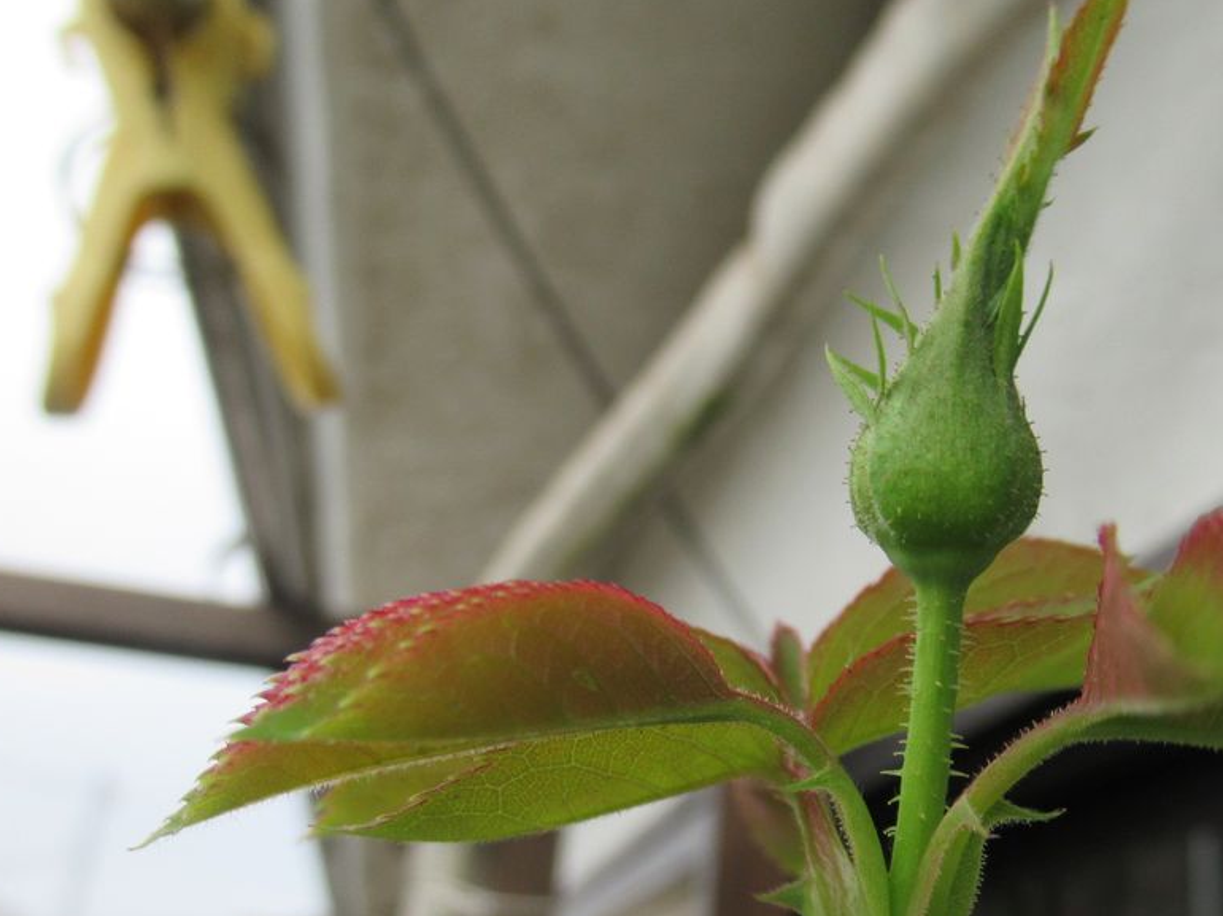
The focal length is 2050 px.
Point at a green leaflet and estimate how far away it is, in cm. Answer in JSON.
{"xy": [499, 715], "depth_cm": 12.8}
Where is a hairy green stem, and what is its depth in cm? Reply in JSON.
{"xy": [928, 732], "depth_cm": 12.5}
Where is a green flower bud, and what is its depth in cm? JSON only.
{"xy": [977, 334], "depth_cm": 12.5}
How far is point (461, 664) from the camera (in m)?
0.126
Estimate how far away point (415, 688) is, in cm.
12.5
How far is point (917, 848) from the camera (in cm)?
12.8
